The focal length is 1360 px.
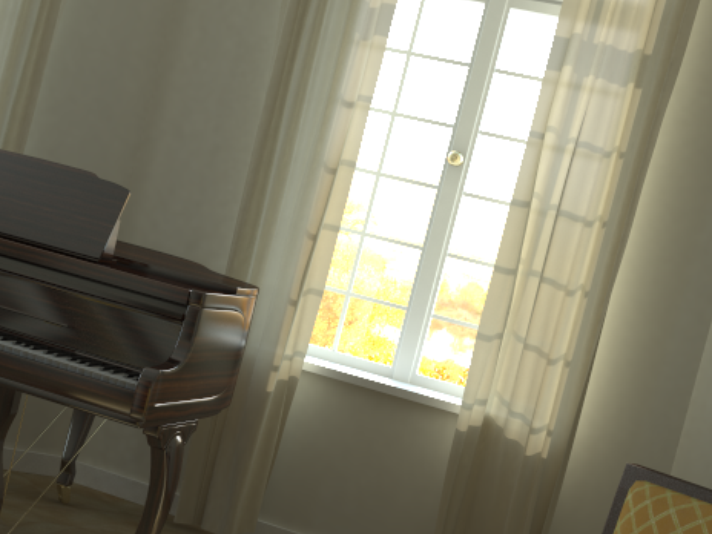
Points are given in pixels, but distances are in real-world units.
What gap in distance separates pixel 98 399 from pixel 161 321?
0.34m

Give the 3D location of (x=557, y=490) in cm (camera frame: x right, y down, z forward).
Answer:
(83, 93, 572)

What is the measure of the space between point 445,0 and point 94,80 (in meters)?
1.67

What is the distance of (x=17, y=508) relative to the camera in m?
5.60

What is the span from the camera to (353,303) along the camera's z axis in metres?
6.43

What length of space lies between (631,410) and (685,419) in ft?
0.71

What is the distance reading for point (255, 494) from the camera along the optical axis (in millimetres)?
5962

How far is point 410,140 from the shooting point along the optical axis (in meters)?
6.41

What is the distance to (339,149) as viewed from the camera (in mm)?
5888

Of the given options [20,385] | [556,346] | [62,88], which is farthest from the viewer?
[62,88]

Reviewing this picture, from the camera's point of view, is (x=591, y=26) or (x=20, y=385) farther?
(x=591, y=26)

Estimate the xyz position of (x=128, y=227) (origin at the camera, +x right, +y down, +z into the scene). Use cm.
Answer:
(-108, -19, 639)

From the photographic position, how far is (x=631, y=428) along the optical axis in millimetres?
5790

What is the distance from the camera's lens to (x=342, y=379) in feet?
19.8

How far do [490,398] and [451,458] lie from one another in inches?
12.5

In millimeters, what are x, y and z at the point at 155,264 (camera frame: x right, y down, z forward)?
(-687, -8, 4629)

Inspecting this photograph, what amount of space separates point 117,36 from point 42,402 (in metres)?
1.75

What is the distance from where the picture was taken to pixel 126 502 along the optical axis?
6250 mm

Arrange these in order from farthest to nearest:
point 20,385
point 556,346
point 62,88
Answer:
1. point 62,88
2. point 556,346
3. point 20,385

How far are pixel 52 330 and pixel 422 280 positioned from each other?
2385mm

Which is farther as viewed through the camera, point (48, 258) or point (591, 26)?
point (591, 26)

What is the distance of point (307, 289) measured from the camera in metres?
5.97
